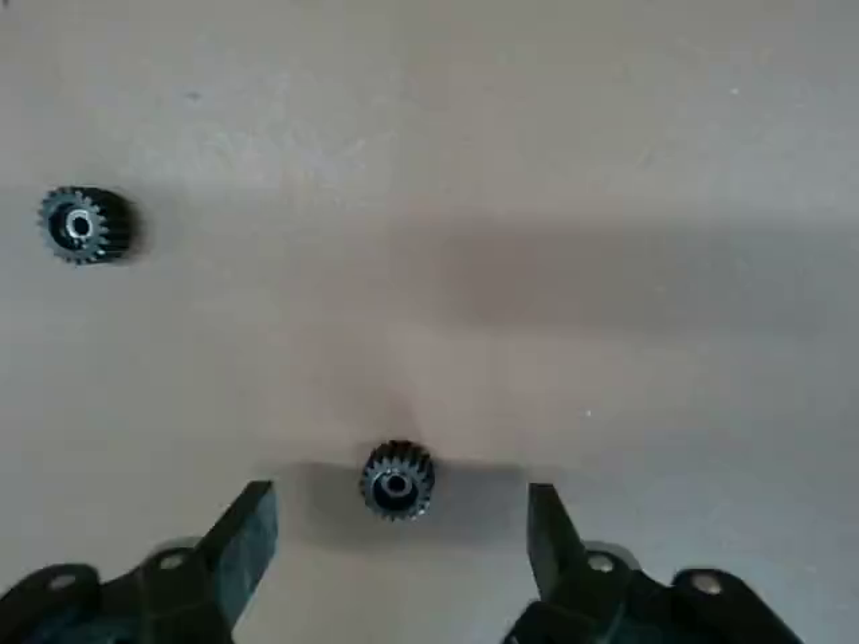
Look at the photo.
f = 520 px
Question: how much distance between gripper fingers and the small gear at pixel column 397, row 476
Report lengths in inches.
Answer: 0.3 in.

